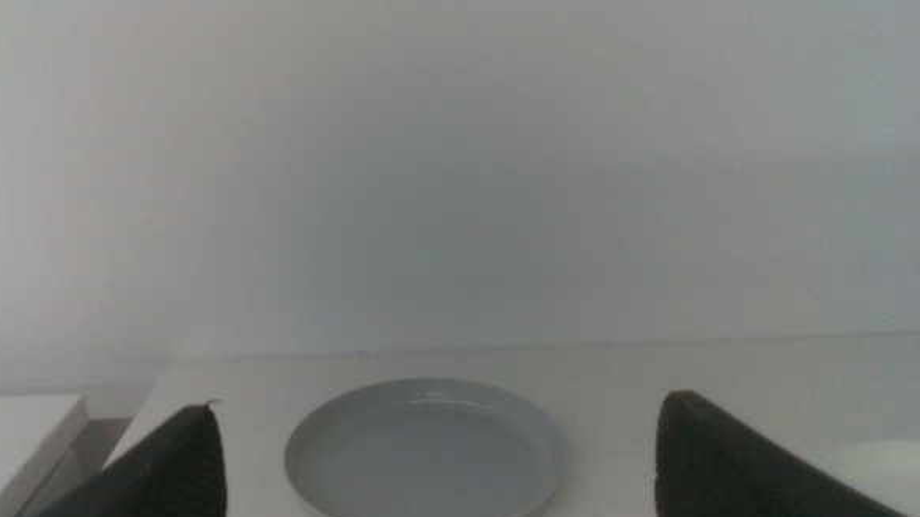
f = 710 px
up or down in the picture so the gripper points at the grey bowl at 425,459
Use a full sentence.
Going by the hand-eye camera, the hand must shift toward the grey bowl at 425,459 down.
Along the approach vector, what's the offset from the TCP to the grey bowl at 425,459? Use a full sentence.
In the gripper's forward direction, the gap from the tips to the grey bowl at 425,459 measures 29.9 cm.
